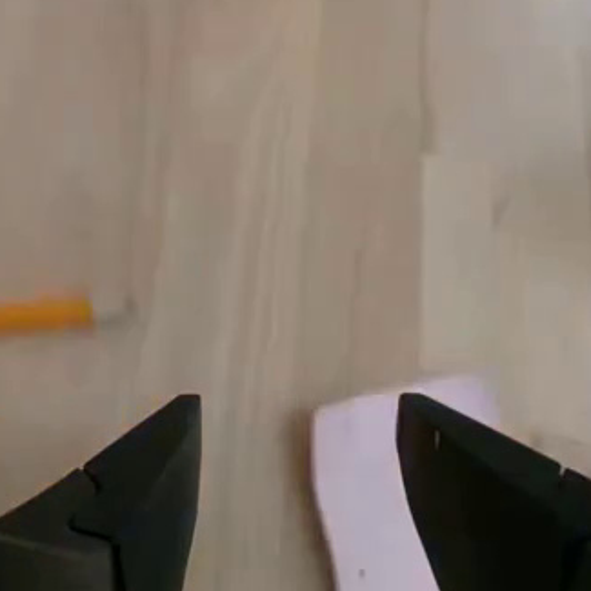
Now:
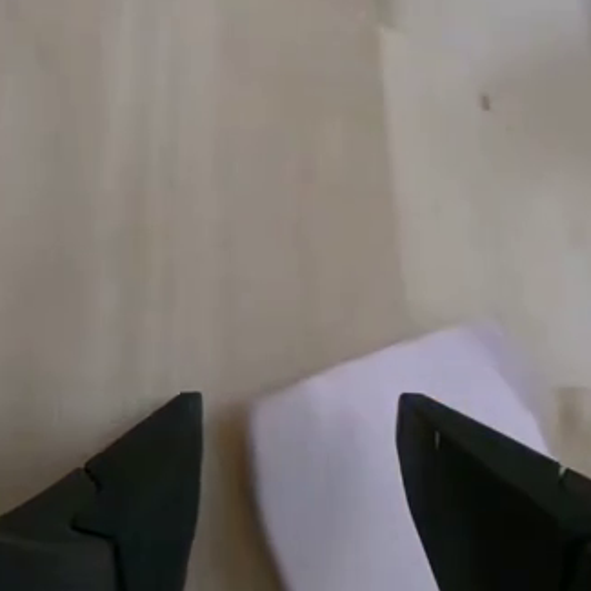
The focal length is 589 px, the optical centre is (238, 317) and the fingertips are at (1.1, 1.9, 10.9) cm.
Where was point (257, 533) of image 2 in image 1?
[314, 513]
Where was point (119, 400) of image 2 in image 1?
[228, 406]
